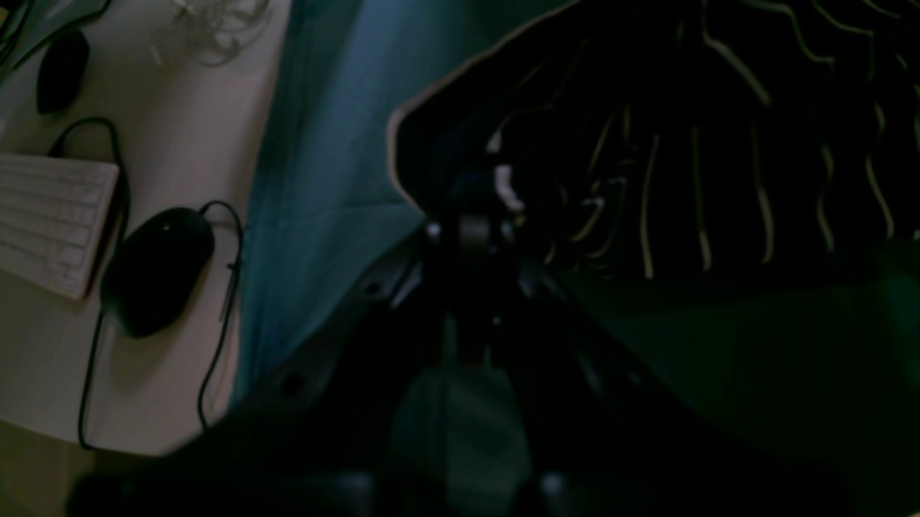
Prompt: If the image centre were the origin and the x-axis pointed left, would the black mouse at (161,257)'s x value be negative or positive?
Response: positive

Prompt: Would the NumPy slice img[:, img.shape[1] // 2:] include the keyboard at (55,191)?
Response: no

